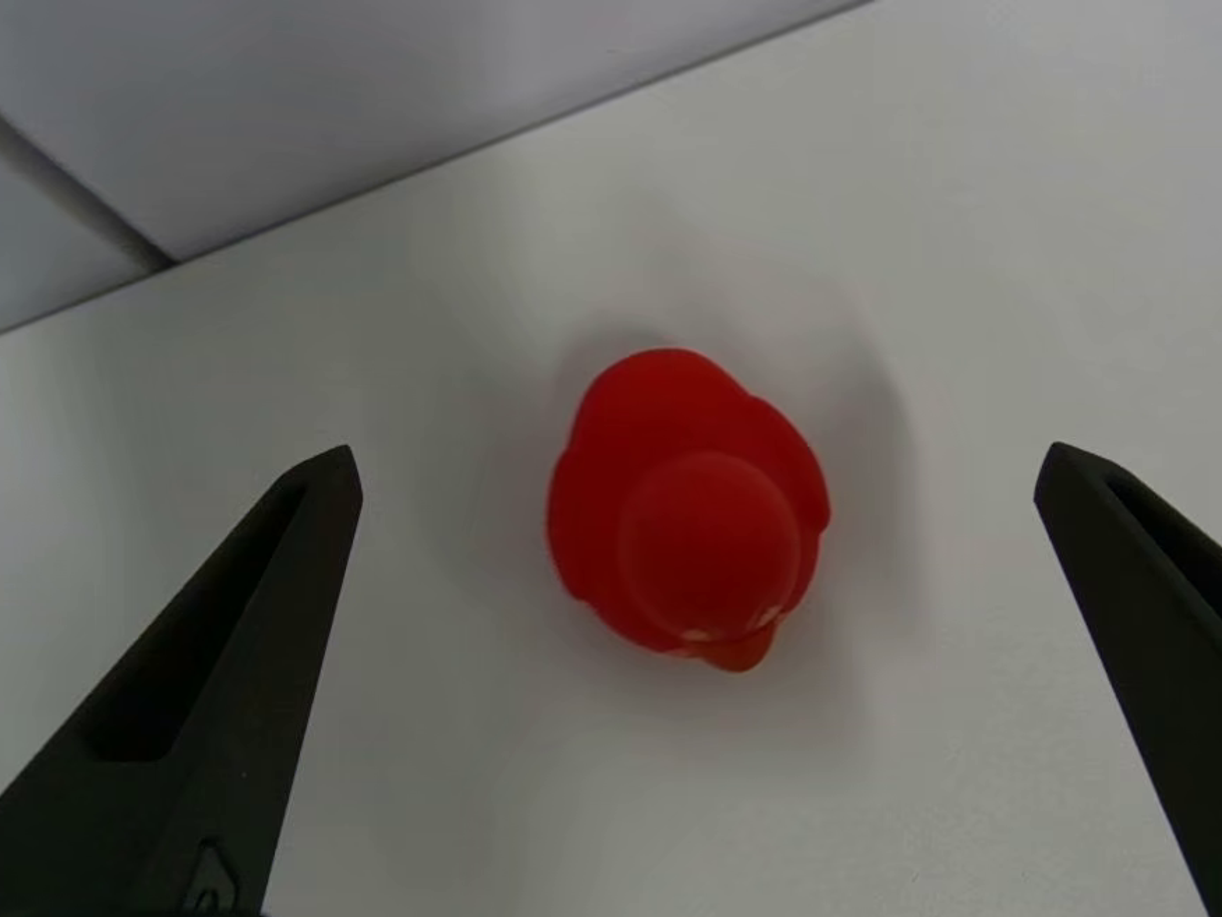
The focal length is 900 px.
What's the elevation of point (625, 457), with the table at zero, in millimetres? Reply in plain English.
Relative to the table, the height of point (625, 457) is 28mm.
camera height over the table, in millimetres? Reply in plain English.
The lens's height over the table is 171mm.
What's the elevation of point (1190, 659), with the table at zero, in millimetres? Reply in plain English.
Relative to the table, the height of point (1190, 659) is 80mm.
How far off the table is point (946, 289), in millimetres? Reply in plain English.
Point (946, 289) is 0mm above the table.
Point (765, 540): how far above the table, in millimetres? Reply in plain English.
Point (765, 540) is 39mm above the table.
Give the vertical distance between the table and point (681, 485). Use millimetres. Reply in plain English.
Relative to the table, the height of point (681, 485) is 39mm.
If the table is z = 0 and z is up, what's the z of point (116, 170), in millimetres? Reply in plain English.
Point (116, 170) is 29mm above the table.
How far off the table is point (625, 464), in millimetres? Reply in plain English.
Point (625, 464) is 29mm above the table.
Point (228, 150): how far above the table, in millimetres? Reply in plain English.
Relative to the table, the height of point (228, 150) is 24mm.
